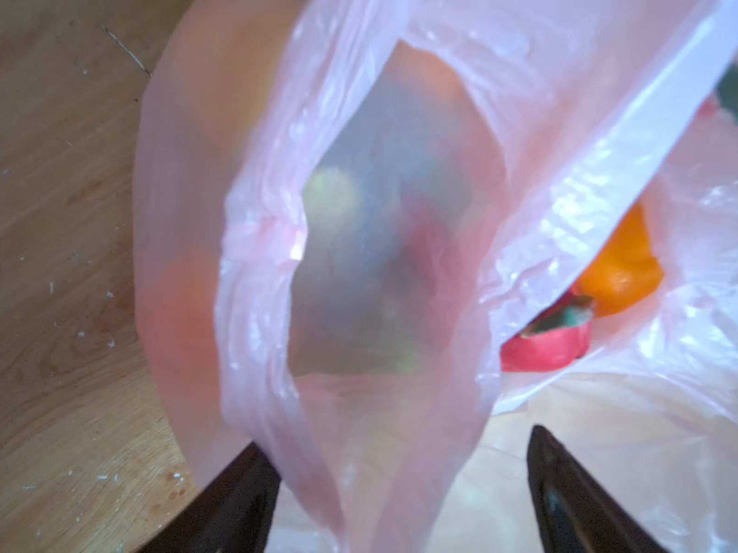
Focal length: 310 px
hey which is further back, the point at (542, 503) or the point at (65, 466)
The point at (65, 466) sits farther back.
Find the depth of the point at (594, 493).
Approximately 64 mm.
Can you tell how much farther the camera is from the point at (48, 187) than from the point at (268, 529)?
by 121 mm
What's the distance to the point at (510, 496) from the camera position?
Looks like 207 mm.
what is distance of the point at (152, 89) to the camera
Roughly 212 mm.
